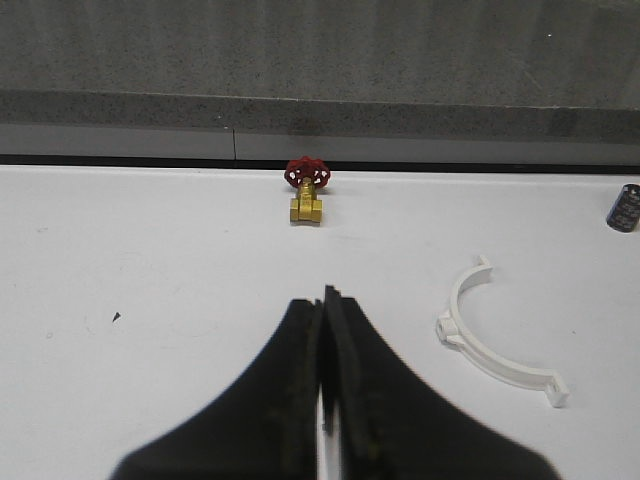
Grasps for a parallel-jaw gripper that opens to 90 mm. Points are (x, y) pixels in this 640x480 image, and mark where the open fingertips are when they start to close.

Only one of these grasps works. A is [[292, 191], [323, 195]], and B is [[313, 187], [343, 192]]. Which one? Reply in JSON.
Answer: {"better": "A", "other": "finger_hits_object"}

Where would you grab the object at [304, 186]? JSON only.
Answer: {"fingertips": [[287, 193], [324, 195]]}

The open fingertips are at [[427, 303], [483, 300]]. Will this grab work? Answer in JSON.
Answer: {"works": true}

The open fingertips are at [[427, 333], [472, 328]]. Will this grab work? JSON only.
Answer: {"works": true}

